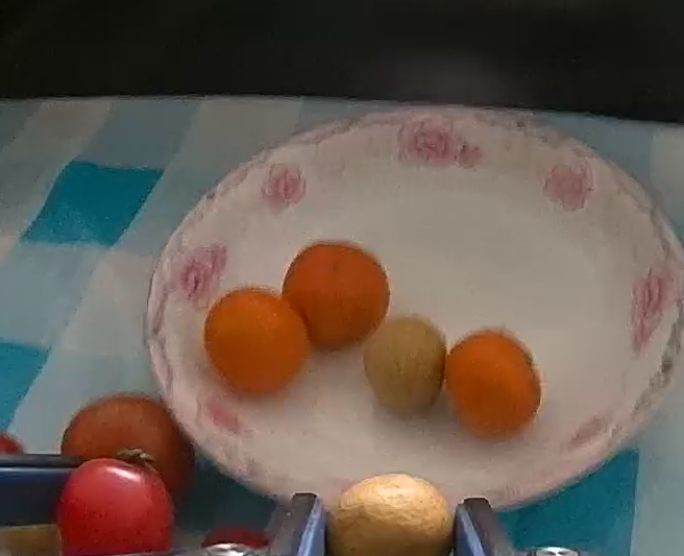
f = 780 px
<question>Check whether the spot at pixel <241, 265> lies at a greater depth than the spot at pixel <288, 53>.</question>
<answer>nope</answer>
<question>Check whether the spot at pixel <39, 135> lies at a greater depth than the spot at pixel <679, 155>.</question>
<answer>yep</answer>
<question>Check whether the spot at pixel <48, 65> lies at a greater depth than the spot at pixel <186, 410>.</question>
<answer>yep</answer>
<question>Let me know the depth of the spot at pixel <514, 352>. Report lengths in centimetres. Answer in a sentence.</question>
<answer>That's 22.6 centimetres.</answer>
